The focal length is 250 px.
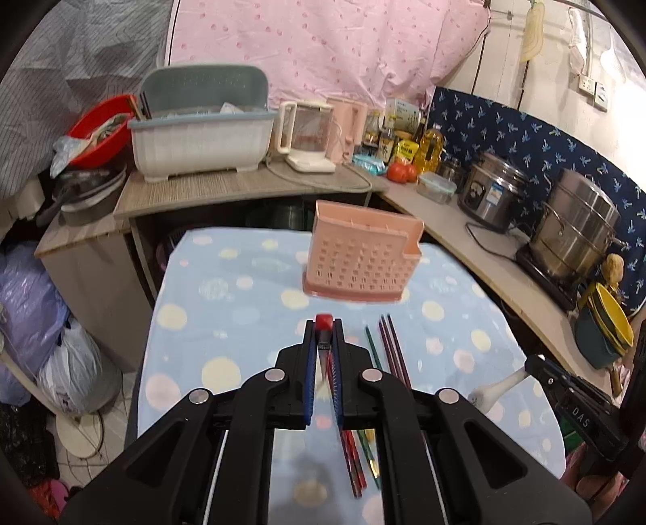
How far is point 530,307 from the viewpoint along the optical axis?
1.503 ft

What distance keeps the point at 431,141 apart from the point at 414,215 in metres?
0.443

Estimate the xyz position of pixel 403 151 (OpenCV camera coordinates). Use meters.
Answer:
(0.361, -0.502, 1.011)

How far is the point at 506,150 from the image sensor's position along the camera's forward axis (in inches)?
32.04

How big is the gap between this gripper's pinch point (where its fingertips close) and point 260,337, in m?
0.232

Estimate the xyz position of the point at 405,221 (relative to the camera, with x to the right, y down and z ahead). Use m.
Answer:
(0.139, -0.070, 0.404)

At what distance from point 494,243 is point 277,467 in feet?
2.796

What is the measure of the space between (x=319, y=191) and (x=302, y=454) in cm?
59.2

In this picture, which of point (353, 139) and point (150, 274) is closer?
point (150, 274)

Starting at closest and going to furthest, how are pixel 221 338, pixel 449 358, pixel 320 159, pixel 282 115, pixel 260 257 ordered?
pixel 221 338
pixel 449 358
pixel 260 257
pixel 282 115
pixel 320 159

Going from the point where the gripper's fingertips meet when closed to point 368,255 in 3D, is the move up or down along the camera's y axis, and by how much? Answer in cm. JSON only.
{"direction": "up", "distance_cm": 4.5}

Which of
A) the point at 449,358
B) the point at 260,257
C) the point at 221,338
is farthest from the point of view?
the point at 260,257

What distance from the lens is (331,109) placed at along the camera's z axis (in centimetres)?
64.5

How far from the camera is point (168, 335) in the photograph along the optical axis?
28.7cm

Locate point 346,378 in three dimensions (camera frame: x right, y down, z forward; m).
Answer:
(0.008, 0.039, 0.077)

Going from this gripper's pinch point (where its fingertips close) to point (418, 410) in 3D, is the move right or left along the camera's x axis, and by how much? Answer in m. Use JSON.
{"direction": "right", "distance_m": 0.029}

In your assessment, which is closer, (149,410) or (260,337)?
(149,410)

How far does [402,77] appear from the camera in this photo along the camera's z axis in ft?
3.027

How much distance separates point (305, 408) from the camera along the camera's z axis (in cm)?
6.5

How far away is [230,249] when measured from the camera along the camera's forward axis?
1.543 feet

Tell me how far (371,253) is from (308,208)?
1.753 feet

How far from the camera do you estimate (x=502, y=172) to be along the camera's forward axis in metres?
0.666

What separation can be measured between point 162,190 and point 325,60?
75.4 centimetres

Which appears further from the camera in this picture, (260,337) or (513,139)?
(513,139)

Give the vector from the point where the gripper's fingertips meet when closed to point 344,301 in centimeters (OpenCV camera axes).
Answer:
(3.6, 3.3, 29.0)

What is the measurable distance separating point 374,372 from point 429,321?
0.390 meters

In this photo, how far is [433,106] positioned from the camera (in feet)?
3.553
